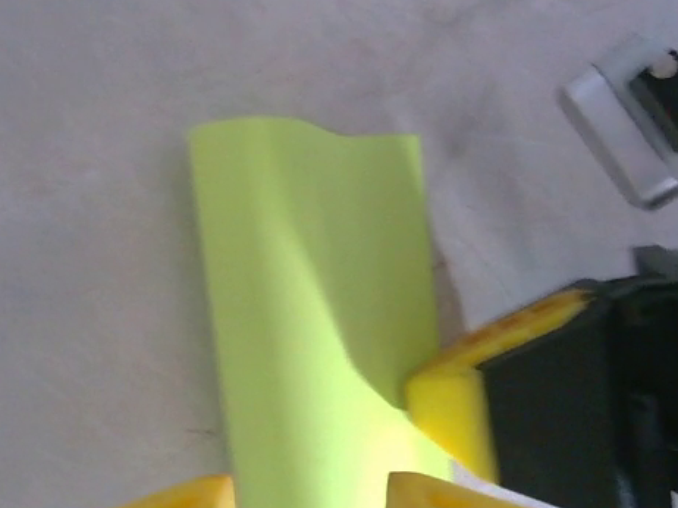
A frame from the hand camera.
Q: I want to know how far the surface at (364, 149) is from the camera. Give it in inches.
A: 7.4 inches
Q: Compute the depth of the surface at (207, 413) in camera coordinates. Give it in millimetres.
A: 162 millimetres
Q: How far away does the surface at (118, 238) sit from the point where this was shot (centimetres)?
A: 15.2 centimetres
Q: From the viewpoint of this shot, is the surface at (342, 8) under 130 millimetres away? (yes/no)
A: no
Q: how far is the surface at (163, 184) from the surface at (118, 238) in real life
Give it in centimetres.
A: 1.9 centimetres
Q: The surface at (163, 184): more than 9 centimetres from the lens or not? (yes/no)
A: yes
